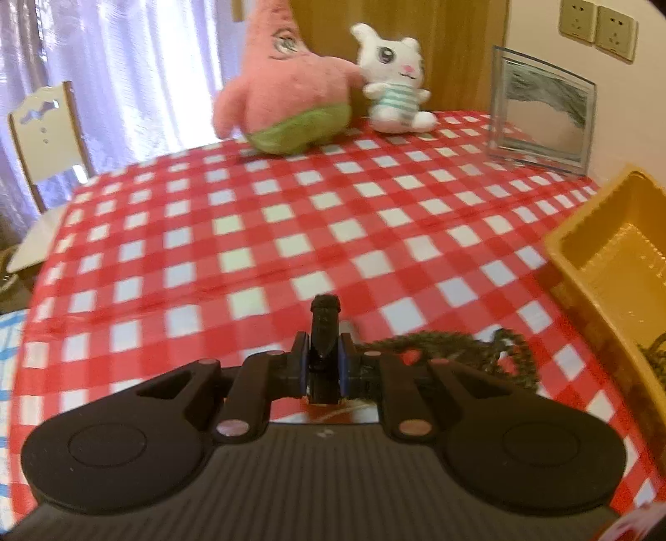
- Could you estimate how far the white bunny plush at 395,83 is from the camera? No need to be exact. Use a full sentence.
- The white bunny plush at 395,83 appears at a camera distance of 0.40 m.
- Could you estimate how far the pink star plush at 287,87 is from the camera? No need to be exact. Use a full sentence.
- The pink star plush at 287,87 appears at a camera distance of 0.33 m.
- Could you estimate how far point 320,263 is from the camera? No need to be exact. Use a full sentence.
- Point 320,263 appears at a camera distance of 0.27 m.
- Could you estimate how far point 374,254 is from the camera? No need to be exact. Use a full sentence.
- Point 374,254 appears at a camera distance of 0.28 m.
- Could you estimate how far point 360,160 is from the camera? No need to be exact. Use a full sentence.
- Point 360,160 appears at a camera distance of 0.40 m.
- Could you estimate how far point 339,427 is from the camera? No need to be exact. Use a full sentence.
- Point 339,427 appears at a camera distance of 0.06 m.
